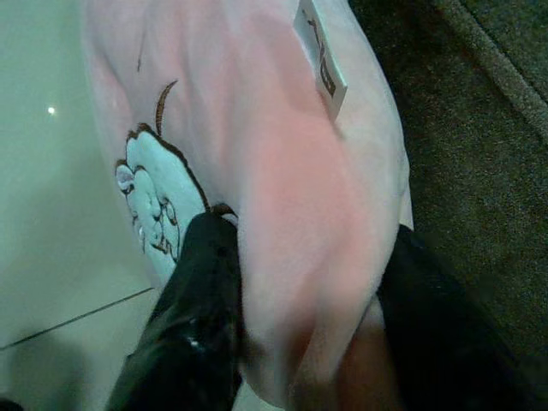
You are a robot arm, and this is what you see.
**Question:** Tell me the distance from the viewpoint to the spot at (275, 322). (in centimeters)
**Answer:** Around 6.8 centimeters

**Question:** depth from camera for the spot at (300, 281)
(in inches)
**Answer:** Around 2.6 inches

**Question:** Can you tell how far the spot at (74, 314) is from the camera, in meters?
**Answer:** Around 0.424 meters

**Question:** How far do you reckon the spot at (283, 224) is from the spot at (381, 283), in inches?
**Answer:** Around 0.9 inches

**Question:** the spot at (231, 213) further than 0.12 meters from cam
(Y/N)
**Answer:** N

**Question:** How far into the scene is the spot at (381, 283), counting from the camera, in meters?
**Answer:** Around 0.069 meters

